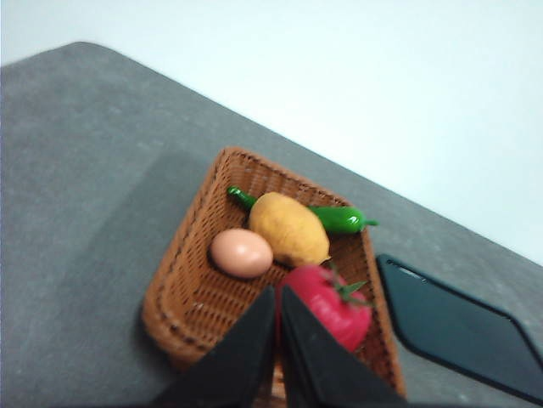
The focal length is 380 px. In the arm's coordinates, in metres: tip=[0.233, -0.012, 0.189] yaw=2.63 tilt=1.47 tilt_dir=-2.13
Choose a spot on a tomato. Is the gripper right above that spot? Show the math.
Tomato: at (335, 314)
Where the gripper would land: below the picture
Error right in the picture ≈ 0.090 m
Error up in the picture ≈ 0.122 m
Picture right, in the arm's axes = (cos(yaw), sin(yaw)) = (cos(2.63), sin(2.63)) = (-0.872, 0.490)
Picture up, in the arm's axes = (-sin(yaw), cos(yaw)) = (-0.490, -0.872)
Move = error right × picture right + error up × picture up = 0.090 × (-0.872, 0.490) + 0.122 × (-0.490, -0.872) = (-0.138, -0.062) m
Goal = tip + move = (0.233, -0.012) + (-0.138, -0.062) = (0.095, -0.074) m
Length of the move = √((-0.138)² + (-0.062)²) = 0.151 m
Lined up (within 0.02 m)? 0.151 ≥ 0.02, so no
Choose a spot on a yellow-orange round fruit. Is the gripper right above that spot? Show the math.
Yellow-orange round fruit: at (288, 228)
Where the gripper would land: below the picture
Error right in the picture ≈ 0.056 m
Error up in the picture ≈ 0.231 m
Picture right, in the arm's axes = (cos(yaw), sin(yaw)) = (cos(2.63), sin(2.63)) = (-0.872, 0.490)
Picture up, in the arm's axes = (-sin(yaw), cos(yaw)) = (-0.490, -0.872)
Move = error right × picture right + error up × picture up = 0.056 × (-0.872, 0.490) + 0.231 × (-0.490, -0.872) = (-0.162, -0.174) m
Goal = tip + move = (0.233, -0.012) + (-0.162, -0.174) = (0.071, -0.186) m
Length of the move = √((-0.162)² + (-0.174)²) = 0.238 m
Lined up (within 0.02 m)? 0.238 ≥ 0.02, so no
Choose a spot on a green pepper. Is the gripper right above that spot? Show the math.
Green pepper: at (339, 219)
Where the gripper would land: below the picture
Error right in the picture ≈ 0.121 m
Error up in the picture ≈ 0.288 m
Picture right, in the arm's axes = (cos(yaw), sin(yaw)) = (cos(2.63), sin(2.63)) = (-0.872, 0.490)
Picture up, in the arm's axes = (-sin(yaw), cos(yaw)) = (-0.490, -0.872)
Move = error right × picture right + error up × picture up = 0.121 × (-0.872, 0.490) + 0.288 × (-0.490, -0.872) = (-0.247, -0.192) m
Goal = tip + move = (0.233, -0.012) + (-0.247, -0.192) = (-0.014, -0.204) m
Length of the move = √((-0.247)² + (-0.192)²) = 0.313 m
Lined up (within 0.02 m)? 0.313 ≥ 0.02, so no
